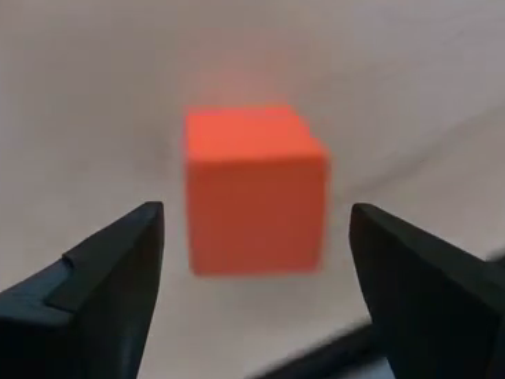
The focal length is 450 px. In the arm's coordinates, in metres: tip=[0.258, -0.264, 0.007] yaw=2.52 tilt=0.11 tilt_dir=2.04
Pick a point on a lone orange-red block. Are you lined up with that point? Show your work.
Lone orange-red block: pixel (252, 188)
Where the gripper would land: (266, 225)
Offset right in the image: about -0.005 m
Offset up in the image: about 0.017 m
Image right, in the arm's axes = (cos(yaw), sin(yaw)) = (cos(2.52), sin(2.52)) = (-0.813, 0.582)
Image up, in the arm's axes = (-sin(yaw), cos(yaw)) = (-0.582, -0.813)
Move = offset right * image right + offset up * image up = -0.005 * (-0.813, 0.582) + 0.017 * (-0.582, -0.813) = (-0.006, -0.017) m
Goal = tip + move = (0.258, -0.264) + (-0.006, -0.017) = (0.252, -0.281) m
Length of the move = sqrt((-0.006)^2 + (-0.017)^2) = 0.018 m
Lined up (within 0.02 m)? 0.018 < 0.02, so yes
